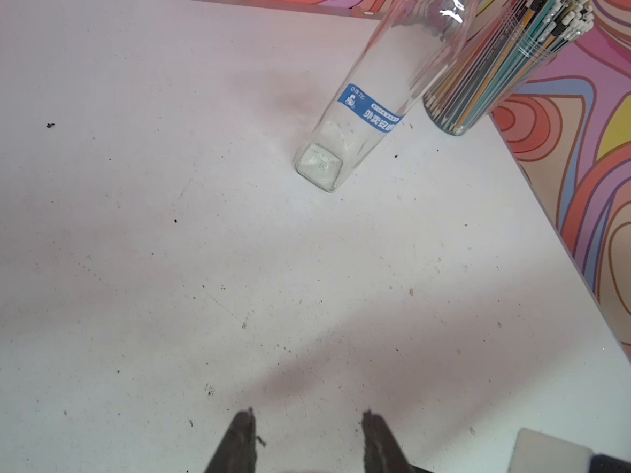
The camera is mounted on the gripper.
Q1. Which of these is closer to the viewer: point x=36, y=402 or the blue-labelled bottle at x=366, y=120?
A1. point x=36, y=402

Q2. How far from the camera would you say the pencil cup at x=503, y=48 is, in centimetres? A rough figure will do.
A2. 43

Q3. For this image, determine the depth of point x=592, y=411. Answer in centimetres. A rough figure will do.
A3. 44

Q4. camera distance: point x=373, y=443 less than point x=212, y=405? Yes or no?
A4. yes

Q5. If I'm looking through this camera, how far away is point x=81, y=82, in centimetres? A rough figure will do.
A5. 31

